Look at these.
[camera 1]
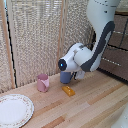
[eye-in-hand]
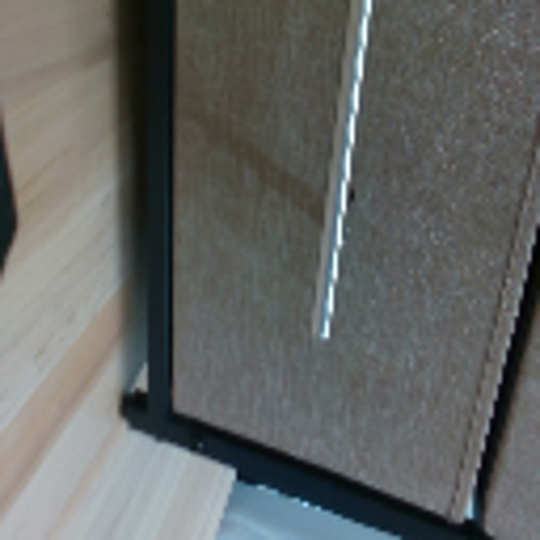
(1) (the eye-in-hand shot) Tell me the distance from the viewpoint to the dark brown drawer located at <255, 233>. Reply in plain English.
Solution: The dark brown drawer located at <255, 233> appears at a camera distance of 30.2 centimetres.
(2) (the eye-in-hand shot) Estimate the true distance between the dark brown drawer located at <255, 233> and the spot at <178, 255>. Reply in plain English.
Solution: Measured in 3D, the distance from the dark brown drawer located at <255, 233> to the spot at <178, 255> is 5.0 centimetres.
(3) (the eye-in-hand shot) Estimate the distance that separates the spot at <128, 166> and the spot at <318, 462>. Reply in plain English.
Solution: Measured in 3D, the distance from the spot at <128, 166> to the spot at <318, 462> is 18.3 centimetres.
